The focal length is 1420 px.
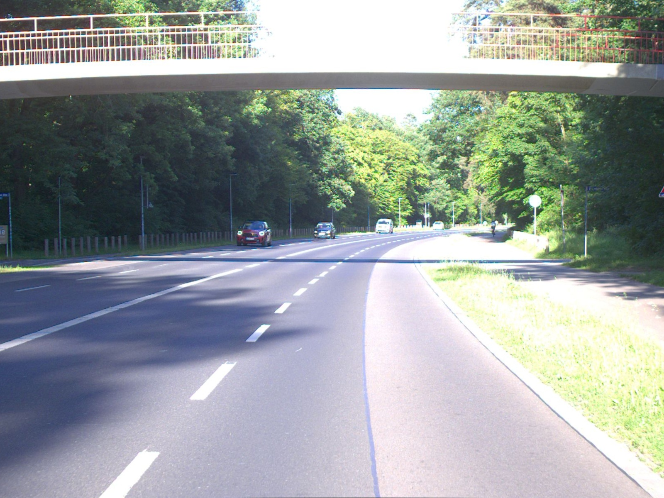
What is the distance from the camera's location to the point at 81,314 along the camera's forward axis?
23017 mm

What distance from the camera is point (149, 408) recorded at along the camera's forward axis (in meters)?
11.6

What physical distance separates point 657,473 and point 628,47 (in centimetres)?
3741

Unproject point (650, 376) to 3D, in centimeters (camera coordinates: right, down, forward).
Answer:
(302, 120, 1344)

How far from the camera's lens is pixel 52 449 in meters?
9.58

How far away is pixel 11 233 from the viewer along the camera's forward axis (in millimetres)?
61777

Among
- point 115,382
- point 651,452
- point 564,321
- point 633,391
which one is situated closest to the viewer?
point 651,452

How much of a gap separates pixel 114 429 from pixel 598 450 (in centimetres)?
355

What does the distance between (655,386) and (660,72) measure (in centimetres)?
2779

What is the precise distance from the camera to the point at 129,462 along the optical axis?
9122 millimetres

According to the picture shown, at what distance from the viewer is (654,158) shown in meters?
49.7

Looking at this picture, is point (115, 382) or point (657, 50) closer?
point (115, 382)

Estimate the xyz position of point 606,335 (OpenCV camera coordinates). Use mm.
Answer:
(3456, 1090, 17893)

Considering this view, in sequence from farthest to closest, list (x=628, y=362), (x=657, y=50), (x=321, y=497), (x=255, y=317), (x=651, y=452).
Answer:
(x=657, y=50) → (x=255, y=317) → (x=628, y=362) → (x=651, y=452) → (x=321, y=497)

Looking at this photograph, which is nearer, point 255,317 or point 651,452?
point 651,452

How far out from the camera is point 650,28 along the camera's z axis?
150ft

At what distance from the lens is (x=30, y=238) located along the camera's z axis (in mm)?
67940

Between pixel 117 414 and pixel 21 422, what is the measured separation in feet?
2.71

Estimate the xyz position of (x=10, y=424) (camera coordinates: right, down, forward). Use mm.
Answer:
(-2431, 1322, 10809)

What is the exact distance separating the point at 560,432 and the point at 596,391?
2.43 meters

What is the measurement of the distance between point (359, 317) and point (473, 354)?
20.2ft

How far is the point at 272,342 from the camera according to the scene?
1818 centimetres

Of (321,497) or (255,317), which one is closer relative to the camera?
(321,497)
